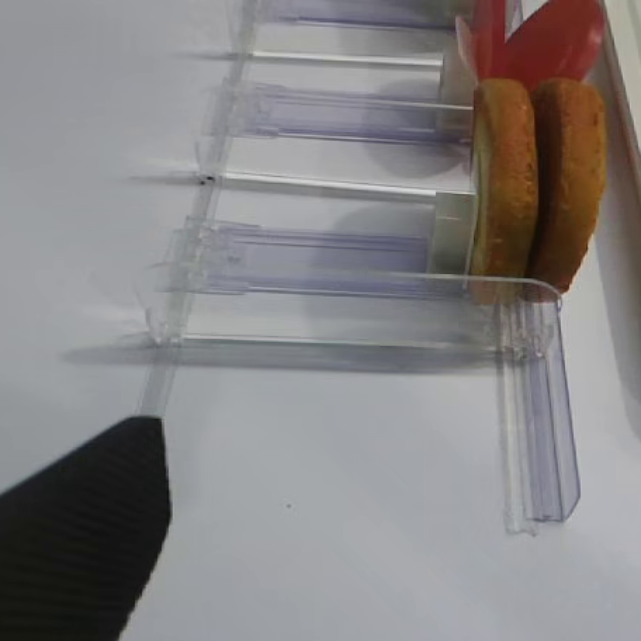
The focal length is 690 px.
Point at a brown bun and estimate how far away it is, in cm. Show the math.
Pixel: (571, 130)
Endpoints: (566, 290), (569, 80)
Apparent size = √((569 - 566)² + (290 - 80)²) = 210 px
Real size ≈ 8.5 cm
Distance from the camera = focal length · real size / apparent size = 690 · 8.5 / 210 = 27.9 cm
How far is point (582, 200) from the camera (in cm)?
26.0
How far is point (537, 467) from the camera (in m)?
0.293
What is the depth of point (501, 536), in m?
0.275
